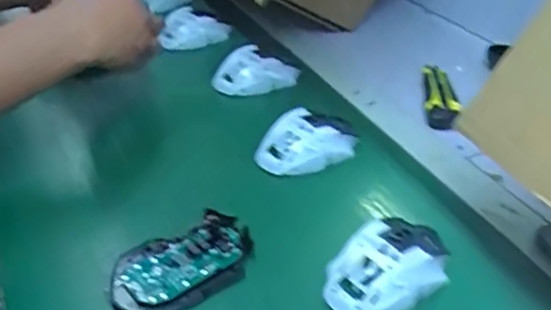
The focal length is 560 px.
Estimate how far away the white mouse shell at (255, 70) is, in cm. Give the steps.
Edges: (214, 72), (300, 72)
True size ≈ 10.6 cm
Apparent size = 300 - 214 = 86 px
Depth = focal length * true size / apparent size = 560 * 10.6 / 86 = 69.0 cm
